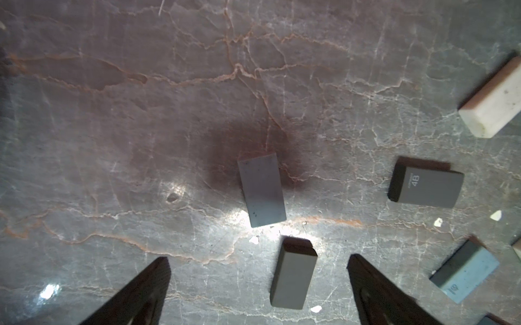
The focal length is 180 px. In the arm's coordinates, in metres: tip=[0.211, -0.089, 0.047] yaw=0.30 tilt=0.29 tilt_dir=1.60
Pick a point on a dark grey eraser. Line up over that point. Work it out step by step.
Dark grey eraser: at (293, 277)
Spot straight below the gripper: (254, 224)
Error right in the image ≈ 0.027 m
Error up in the image ≈ -0.035 m
Image right, in the arm's axes = (cos(yaw), sin(yaw)) = (cos(0.30), sin(0.30)) = (0.955, 0.296)
Image up, in the arm's axes = (-sin(yaw), cos(yaw)) = (-0.296, 0.955)
Move = error right · image right + error up · image up = 0.027 · (0.955, 0.296) + (-0.035) · (-0.296, 0.955) = (0.036, -0.025) m
New position = tip + move = (0.211, -0.089) + (0.036, -0.025) = (0.247, -0.114) m
Distance to move = √(0.036² + (-0.025)²) = 0.044 m
Lined up before the move (within 0.02 m)? 0.044 ≥ 0.02, so no
